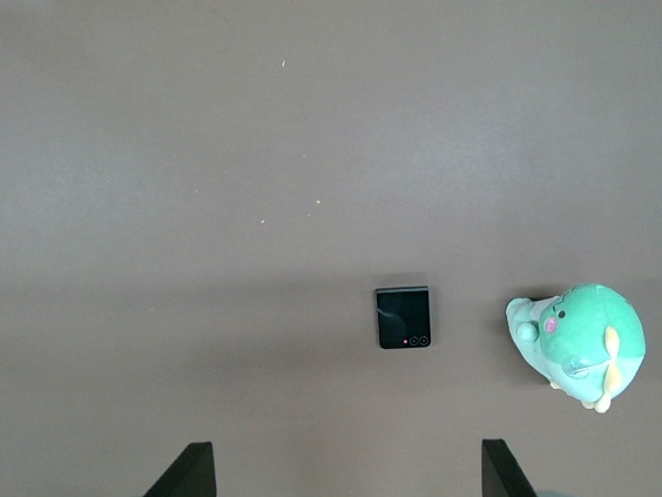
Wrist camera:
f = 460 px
**Question:** gripper aperture needed for the small black phone @ (403, 308)? In mm, please. Digits only.
**Answer:** 68

